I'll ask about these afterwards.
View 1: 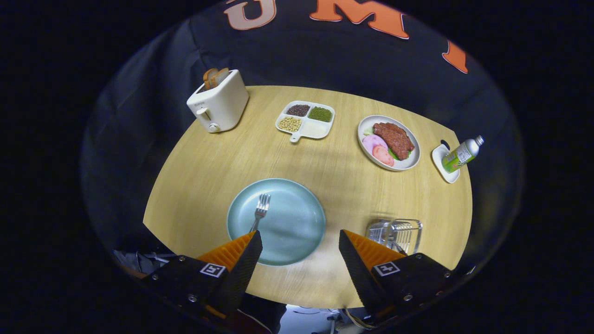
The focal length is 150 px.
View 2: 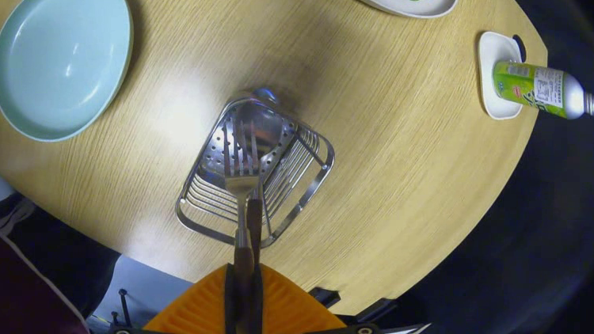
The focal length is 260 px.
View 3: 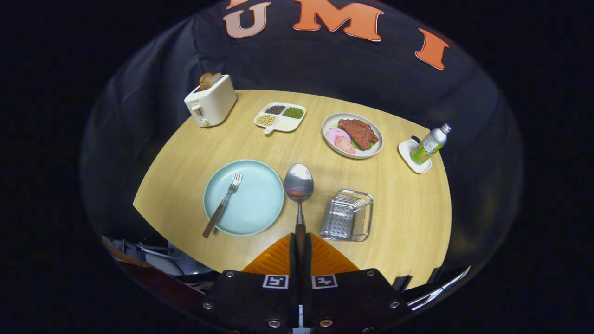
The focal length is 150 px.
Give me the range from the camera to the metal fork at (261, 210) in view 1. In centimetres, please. 31.1
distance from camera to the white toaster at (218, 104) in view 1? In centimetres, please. 32.8
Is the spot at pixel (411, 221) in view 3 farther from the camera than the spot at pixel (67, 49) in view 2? Yes
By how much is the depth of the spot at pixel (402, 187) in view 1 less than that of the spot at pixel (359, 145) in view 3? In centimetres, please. 10.3
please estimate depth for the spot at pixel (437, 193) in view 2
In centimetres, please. 32.4
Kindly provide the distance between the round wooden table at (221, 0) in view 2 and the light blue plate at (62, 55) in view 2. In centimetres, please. 18.1
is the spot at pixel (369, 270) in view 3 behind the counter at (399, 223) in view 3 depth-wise No
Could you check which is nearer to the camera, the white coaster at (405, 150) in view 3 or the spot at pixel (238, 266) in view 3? spot at pixel (238, 266) in view 3
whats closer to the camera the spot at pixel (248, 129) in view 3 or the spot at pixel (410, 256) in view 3 spot at pixel (410, 256) in view 3
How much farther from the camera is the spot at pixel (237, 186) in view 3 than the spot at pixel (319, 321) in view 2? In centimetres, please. 27.8
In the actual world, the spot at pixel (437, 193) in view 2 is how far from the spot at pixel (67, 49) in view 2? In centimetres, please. 48.9
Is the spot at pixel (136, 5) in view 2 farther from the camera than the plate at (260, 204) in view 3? No
